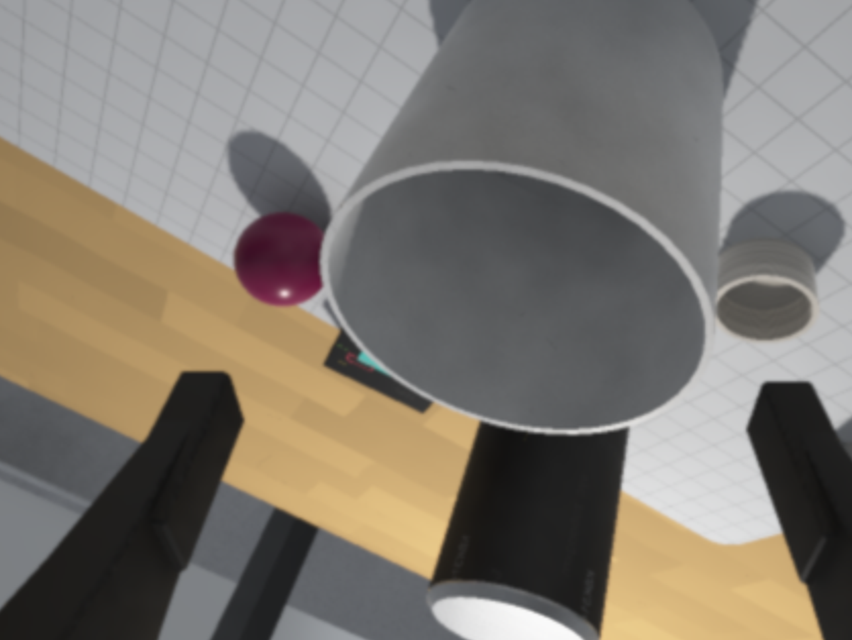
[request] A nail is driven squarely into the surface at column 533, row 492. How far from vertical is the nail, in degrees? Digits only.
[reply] 90
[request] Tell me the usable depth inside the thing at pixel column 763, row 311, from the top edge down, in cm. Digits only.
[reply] 1.5
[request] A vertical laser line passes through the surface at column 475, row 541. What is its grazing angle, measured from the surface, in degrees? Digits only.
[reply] 0
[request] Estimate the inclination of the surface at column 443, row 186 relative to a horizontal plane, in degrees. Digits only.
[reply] 89
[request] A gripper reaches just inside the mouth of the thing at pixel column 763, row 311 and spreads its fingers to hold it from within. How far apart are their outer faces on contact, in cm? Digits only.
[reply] 3.2
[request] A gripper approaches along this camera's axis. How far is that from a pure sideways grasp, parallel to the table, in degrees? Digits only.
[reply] 36
